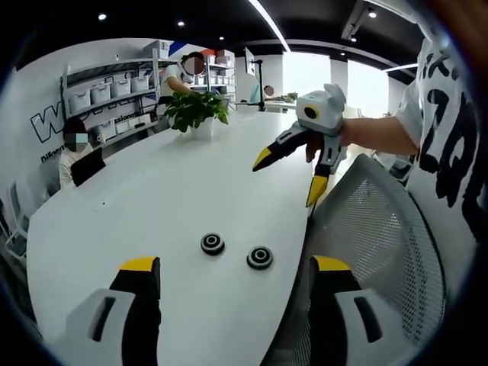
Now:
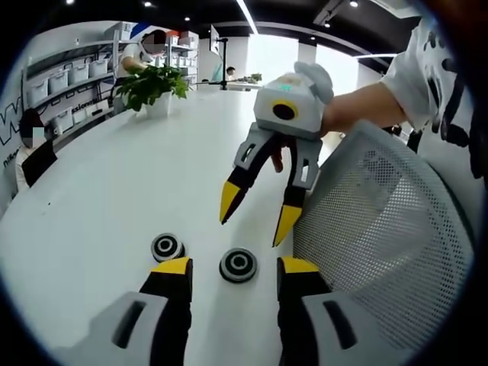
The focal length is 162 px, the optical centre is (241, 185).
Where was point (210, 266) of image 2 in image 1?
[241, 256]
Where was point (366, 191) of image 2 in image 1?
[360, 209]
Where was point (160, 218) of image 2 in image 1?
[208, 223]
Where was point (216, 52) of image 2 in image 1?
[252, 73]
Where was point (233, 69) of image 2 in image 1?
[270, 87]
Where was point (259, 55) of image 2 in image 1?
[294, 73]
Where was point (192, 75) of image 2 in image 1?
[231, 93]
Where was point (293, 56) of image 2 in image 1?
[327, 73]
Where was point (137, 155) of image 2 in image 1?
[187, 173]
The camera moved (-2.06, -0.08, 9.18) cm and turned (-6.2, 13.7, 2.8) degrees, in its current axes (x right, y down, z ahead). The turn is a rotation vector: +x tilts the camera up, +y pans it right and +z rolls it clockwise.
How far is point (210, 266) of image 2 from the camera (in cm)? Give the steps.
Same point in image 1: (241, 256)
Lens distortion: too large to triangulate
Depth by eye ≈ 18.0 cm
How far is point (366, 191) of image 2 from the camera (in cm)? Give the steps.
Same point in image 1: (360, 209)
Lens distortion: too large to triangulate
Depth by eye ≈ 16.3 cm
